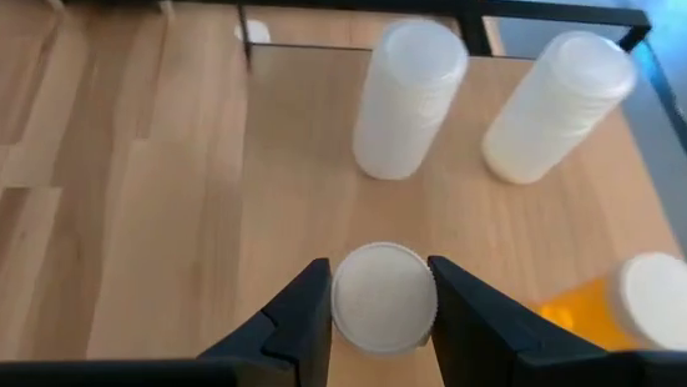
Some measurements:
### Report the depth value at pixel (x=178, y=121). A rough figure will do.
Around 14 in

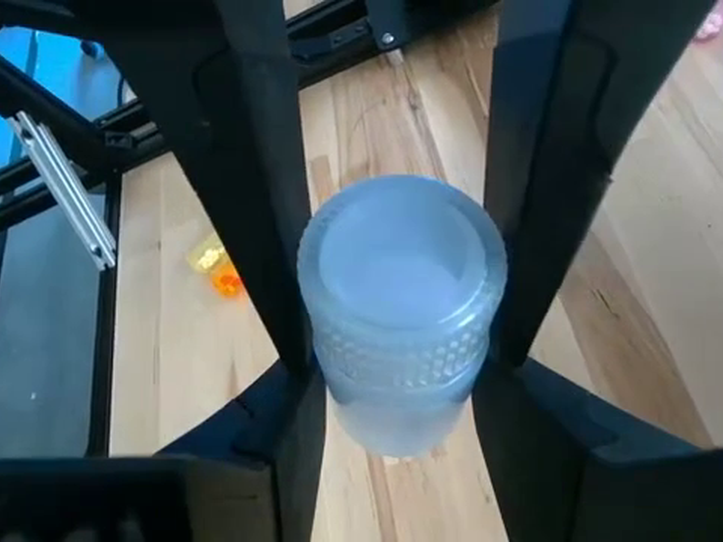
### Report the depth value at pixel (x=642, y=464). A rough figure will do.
Around 2 in

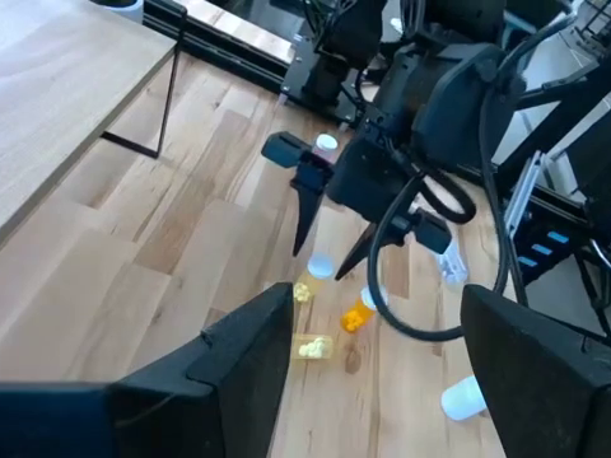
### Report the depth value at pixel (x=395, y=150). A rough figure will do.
Around 12 in

